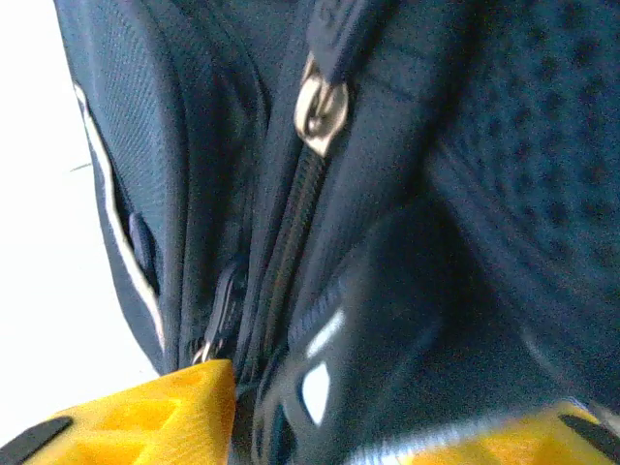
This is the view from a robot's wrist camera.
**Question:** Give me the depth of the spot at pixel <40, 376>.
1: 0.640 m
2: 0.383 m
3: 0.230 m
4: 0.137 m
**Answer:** 1

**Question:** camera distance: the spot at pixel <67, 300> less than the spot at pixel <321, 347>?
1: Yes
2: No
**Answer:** 2

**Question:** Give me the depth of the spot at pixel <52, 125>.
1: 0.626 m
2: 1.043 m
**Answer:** 1

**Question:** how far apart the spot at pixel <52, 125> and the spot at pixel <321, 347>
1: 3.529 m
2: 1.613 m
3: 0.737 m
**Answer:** 3

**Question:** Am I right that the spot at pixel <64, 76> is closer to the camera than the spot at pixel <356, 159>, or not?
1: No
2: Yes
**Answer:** 1

